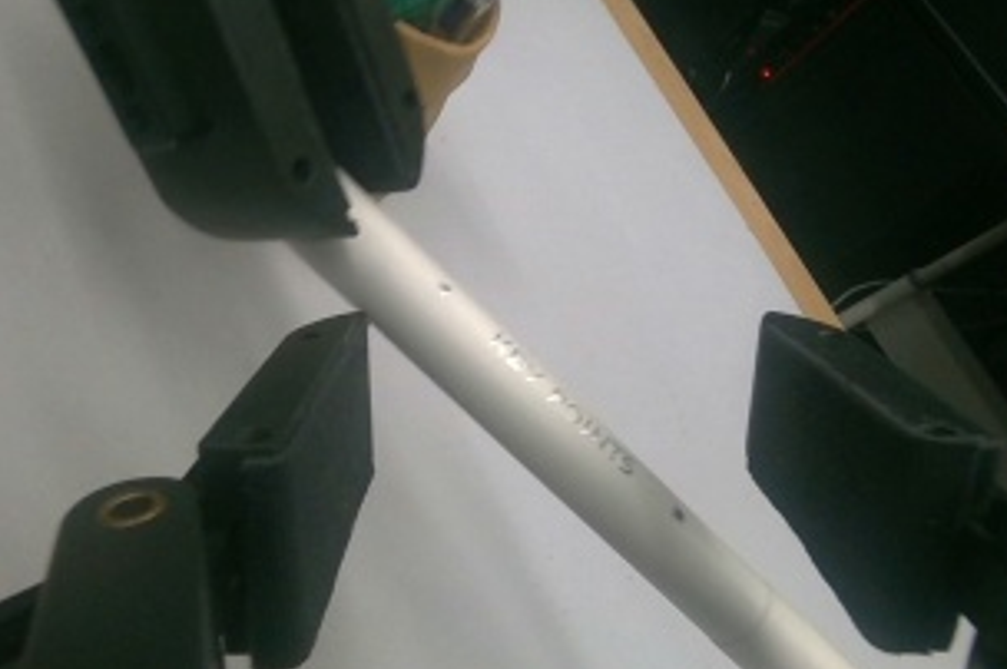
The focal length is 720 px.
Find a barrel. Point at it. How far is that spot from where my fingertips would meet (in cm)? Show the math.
Where the fingertips would meet: pixel (545, 360), depth: about 11.2 cm
Barrel: pixel (564, 418), depth: about 10.0 cm
Ahead = object depth - fingertip depth = 10.0 - 11.2 = -1.2 cm
Right of the fingertips: about 0.2 cm
Down from the fingertips: about 0.7 cm
Straight-line distance = sqrt(ahead^2 + right^2 + down^2) = sqrt((-1.2)^2 + 0.2^2 + 0.7^2) = 1.4 cm
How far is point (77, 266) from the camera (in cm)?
17.6
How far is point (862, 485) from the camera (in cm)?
7.5
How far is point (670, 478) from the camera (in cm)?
26.6
